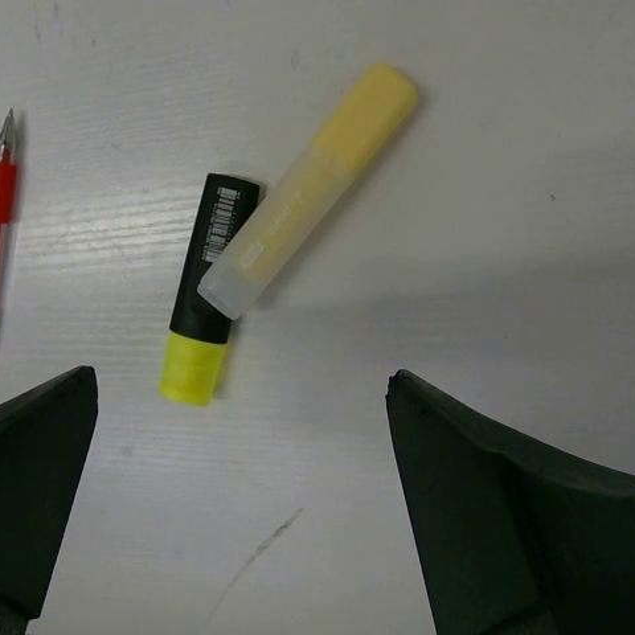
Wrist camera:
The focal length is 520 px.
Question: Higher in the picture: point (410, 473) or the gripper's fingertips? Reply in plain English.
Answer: In the picture, the gripper's fingertips appear higher than point (410, 473).

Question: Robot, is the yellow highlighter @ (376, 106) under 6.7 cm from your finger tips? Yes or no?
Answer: no

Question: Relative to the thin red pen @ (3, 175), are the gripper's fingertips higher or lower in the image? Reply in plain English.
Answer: The gripper's fingertips are lower in the image.

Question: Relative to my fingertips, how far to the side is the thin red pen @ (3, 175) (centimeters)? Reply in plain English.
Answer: The lateral move that lines the hand up with the thin red pen @ (3, 175) is 12 cm to the left.

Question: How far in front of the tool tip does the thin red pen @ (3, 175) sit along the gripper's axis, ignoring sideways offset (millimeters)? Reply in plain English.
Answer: The fingertips would come level with the thin red pen @ (3, 175) after a forward move of 129 mm.

